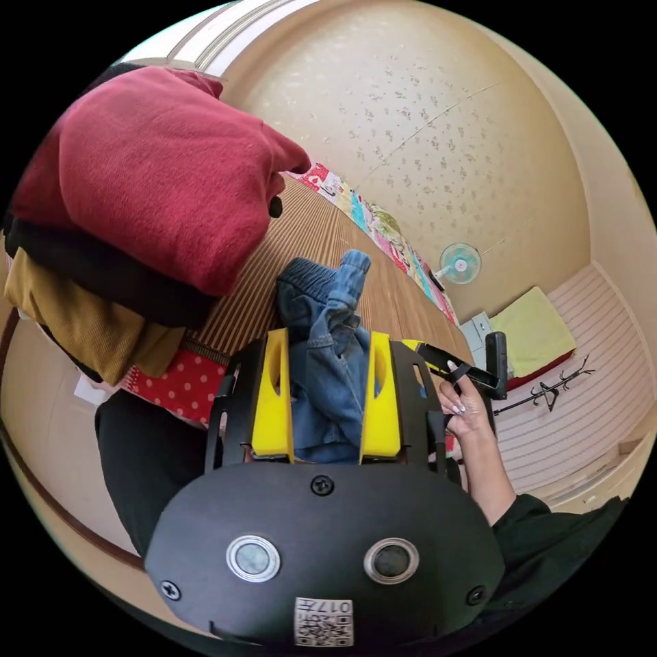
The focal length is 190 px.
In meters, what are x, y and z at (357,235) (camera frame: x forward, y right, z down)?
(0.797, 0.116, -0.447)

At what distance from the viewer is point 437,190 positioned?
48.93 inches

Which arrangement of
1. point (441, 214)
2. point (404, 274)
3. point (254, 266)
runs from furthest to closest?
point (441, 214), point (404, 274), point (254, 266)

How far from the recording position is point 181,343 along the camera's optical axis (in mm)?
194

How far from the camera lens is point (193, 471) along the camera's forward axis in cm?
16.3

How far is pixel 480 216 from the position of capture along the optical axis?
1304mm

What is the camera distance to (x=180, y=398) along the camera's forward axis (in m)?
0.181

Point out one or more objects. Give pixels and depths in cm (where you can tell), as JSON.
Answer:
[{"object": "blue jeans", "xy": [328, 369]}, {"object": "fan", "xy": [458, 263], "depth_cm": 144.0}]

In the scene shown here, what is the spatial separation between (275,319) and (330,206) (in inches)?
28.99

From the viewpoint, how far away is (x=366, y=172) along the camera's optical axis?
1238 millimetres

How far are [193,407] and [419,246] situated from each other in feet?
6.726

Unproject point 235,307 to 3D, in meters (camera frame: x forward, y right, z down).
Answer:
(0.263, -0.143, -0.040)

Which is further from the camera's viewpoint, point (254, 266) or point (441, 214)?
point (441, 214)

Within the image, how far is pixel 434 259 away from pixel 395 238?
0.766m

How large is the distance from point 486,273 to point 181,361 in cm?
259.5

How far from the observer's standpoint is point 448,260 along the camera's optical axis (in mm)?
1498

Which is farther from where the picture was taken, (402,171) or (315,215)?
(402,171)

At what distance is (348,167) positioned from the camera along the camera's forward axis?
122.3 centimetres
